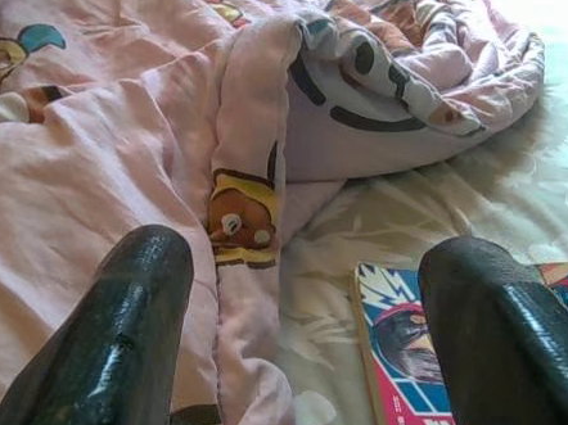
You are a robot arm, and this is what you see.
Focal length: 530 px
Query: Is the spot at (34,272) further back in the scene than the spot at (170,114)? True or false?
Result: false
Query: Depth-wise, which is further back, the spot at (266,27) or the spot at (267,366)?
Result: the spot at (266,27)
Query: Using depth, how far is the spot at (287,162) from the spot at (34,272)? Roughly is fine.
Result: ~7 inches
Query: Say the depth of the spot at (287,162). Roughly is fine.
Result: ~14 inches
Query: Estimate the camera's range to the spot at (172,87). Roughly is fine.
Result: ~13 inches
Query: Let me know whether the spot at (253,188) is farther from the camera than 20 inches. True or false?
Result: false
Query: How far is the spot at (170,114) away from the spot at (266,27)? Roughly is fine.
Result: ~3 inches
